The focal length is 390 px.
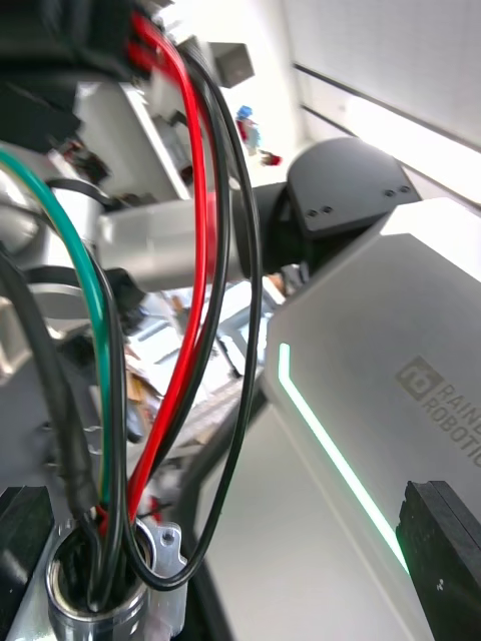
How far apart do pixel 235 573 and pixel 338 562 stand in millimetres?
64

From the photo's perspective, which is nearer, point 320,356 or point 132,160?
point 320,356

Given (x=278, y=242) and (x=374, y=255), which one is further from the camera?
(x=278, y=242)

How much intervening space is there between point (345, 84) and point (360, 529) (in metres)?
3.507

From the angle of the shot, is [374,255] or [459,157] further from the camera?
[459,157]

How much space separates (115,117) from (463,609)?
310.8 centimetres

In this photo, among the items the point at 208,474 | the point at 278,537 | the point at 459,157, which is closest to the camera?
the point at 278,537

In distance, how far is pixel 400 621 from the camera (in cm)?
15.5

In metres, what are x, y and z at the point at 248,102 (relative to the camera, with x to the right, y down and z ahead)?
(0.092, -1.825, 3.286)

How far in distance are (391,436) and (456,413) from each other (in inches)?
1.18

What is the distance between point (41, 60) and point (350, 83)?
3.419m

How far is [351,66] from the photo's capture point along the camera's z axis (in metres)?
2.869

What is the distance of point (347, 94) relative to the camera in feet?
9.960

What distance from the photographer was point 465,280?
0.189 meters

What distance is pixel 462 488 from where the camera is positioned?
6.12 inches

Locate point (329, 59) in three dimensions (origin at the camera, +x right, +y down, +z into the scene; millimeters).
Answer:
(708, -2001, 2993)

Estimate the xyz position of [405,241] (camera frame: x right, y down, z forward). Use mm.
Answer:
(94, -43, 219)

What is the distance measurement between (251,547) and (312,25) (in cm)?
363.6

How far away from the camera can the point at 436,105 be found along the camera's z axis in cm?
242.8

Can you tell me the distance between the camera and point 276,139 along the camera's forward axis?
11.871 feet

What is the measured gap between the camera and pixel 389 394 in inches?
7.46

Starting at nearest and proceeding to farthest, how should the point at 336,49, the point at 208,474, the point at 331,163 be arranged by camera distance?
1. the point at 208,474
2. the point at 331,163
3. the point at 336,49

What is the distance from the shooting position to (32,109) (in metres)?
0.148
